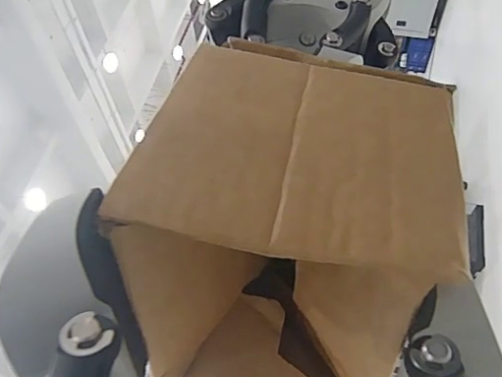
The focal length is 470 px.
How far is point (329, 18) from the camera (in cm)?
21.6
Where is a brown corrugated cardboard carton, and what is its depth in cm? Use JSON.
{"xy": [269, 158], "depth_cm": 11.1}
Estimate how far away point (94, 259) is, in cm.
9.7
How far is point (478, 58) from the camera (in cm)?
378.5
